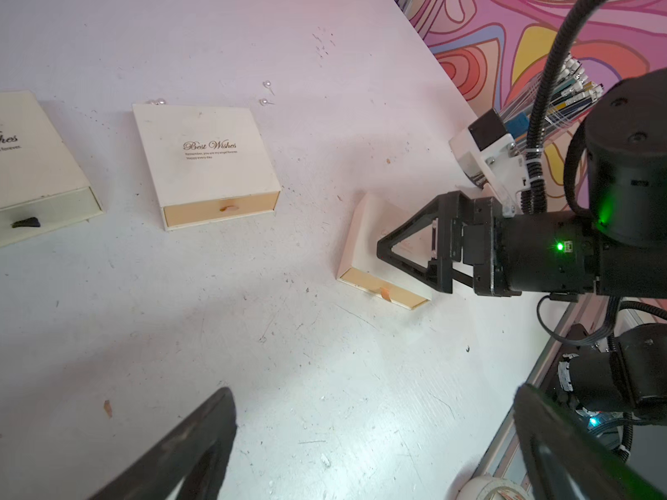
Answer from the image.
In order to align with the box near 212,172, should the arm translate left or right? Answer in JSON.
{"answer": "left"}
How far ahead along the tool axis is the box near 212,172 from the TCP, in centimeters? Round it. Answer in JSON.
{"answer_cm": 17}
